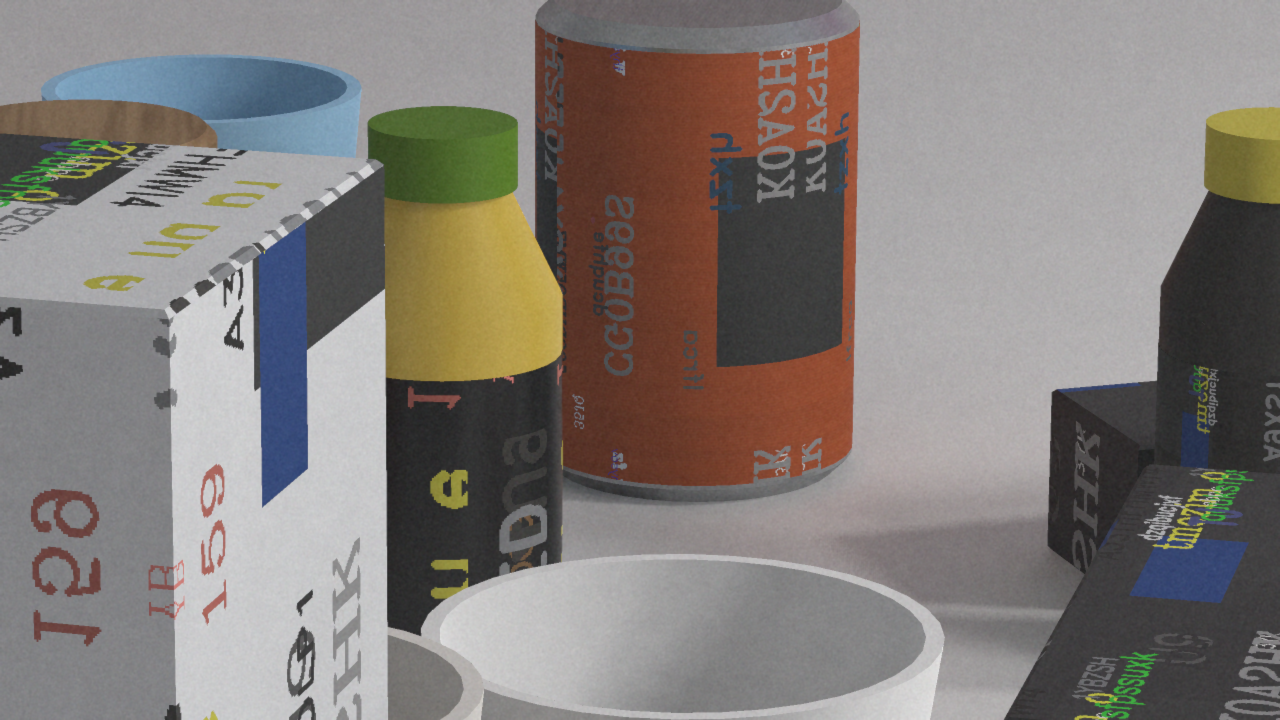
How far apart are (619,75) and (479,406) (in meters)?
0.15

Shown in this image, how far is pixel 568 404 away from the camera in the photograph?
3.970ft

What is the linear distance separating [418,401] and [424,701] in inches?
10.03

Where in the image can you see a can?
(700, 239)

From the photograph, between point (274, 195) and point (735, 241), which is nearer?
point (274, 195)

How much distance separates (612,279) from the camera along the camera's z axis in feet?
3.91

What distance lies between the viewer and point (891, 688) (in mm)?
823

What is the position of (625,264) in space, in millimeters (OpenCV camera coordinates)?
(-3, -21, 1191)

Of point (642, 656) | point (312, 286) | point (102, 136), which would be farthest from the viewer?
point (102, 136)

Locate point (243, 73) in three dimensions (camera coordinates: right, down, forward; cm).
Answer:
(-8.6, -6.2, 114.9)

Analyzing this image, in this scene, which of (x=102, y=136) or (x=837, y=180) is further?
(x=837, y=180)

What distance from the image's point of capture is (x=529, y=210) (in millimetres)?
1473

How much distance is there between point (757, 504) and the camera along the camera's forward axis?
47.41 inches

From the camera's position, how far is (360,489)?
2.037 feet

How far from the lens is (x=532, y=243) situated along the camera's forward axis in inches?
41.75

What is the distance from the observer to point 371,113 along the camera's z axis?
1.59 m

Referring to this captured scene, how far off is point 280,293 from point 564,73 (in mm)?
607

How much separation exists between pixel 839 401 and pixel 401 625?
0.611 feet
